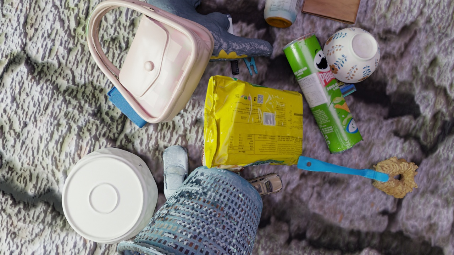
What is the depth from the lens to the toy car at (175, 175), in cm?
68.4
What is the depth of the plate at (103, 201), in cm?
68.5
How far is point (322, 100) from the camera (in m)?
0.612
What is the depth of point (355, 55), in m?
0.616
